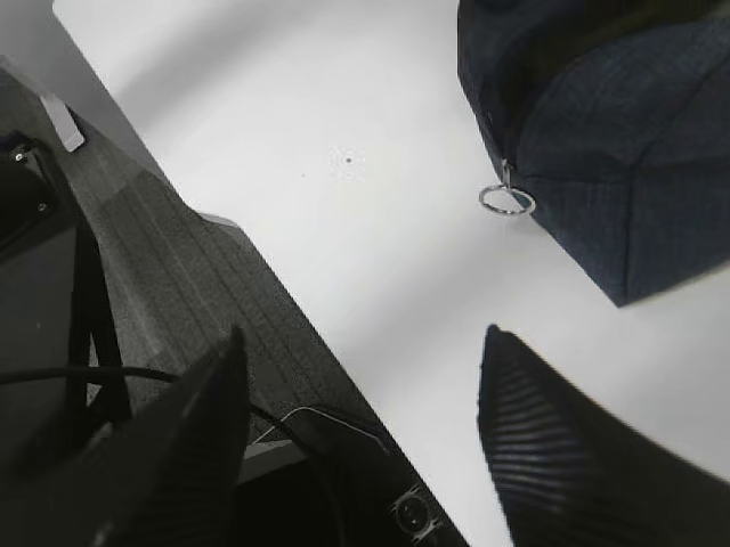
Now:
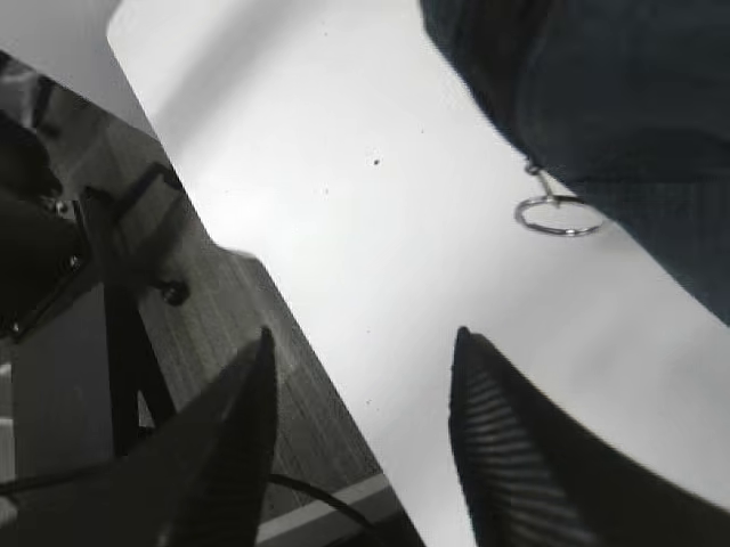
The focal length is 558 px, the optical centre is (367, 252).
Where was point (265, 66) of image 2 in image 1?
[241, 64]
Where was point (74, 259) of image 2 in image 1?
[43, 206]
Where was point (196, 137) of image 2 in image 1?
[166, 112]
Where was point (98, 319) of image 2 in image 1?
[64, 262]
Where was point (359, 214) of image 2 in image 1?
[333, 196]
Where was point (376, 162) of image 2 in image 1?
[349, 159]
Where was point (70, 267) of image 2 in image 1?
[37, 212]
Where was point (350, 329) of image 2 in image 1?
[324, 281]
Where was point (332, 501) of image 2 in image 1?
[276, 426]
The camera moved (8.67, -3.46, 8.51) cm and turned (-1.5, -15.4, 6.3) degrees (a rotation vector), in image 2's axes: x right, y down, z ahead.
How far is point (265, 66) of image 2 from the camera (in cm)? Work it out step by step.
Match in image 1: (241, 64)
Lens distortion: small
Without the rotation = (241, 64) rotated by (1.5, 15.4, -6.3) degrees = (372, 60)
Disparity in x = 372 - 265 = 107 px
Pixels from centre = 372 - 367 = 5 px
Depth = (focal length * move right - pixels from centre * move ahead) / disparity = (558 * 8.67 - 5 * 8.51) / 107 = (4837.86 - 42.55) / 107 = 4795.31 / 107 = 44.8 cm
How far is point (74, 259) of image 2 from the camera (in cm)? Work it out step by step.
Match in image 1: (43, 206)
Lens distortion: small
Without the rotation = (43, 206) rotated by (1.5, 15.4, -6.3) degrees = (216, 221)
Disparity in x = 216 - 74 = 142 px
Pixels from centre = 216 - 367 = -151 px
Depth = (focal length * move right - pixels from centre * move ahead) / disparity = (558 * 8.67 - (-151) * 8.51) / 142 = (4837.86 - (-1285.01)) / 142 = 6122.87 / 142 = 43.1 cm
